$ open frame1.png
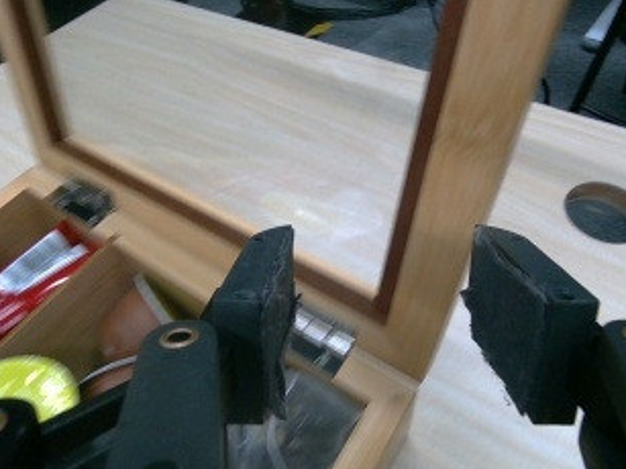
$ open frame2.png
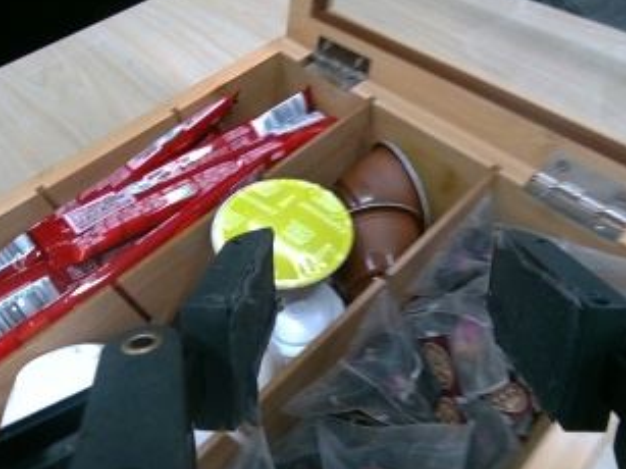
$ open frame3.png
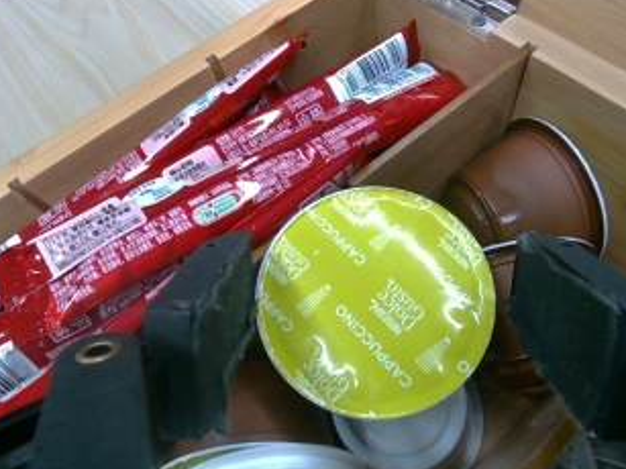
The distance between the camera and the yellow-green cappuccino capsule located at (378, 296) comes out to 3.2 inches.
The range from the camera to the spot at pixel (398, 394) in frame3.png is 3.0 inches.
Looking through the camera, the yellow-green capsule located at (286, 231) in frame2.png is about 6.7 inches away.
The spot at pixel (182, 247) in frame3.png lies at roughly 4.4 inches from the camera.
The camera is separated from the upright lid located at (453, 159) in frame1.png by 4.3 inches.
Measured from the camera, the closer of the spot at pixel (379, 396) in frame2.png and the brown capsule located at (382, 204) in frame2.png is the spot at pixel (379, 396) in frame2.png.
